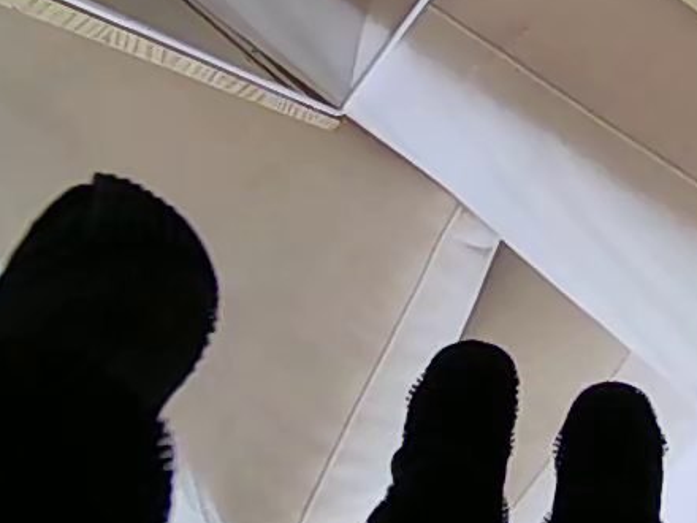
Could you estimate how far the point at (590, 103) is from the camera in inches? 17.5 in
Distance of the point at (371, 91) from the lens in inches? 19.8 in
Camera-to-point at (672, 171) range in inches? 16.6 in
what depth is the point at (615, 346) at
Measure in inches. 18.6 in
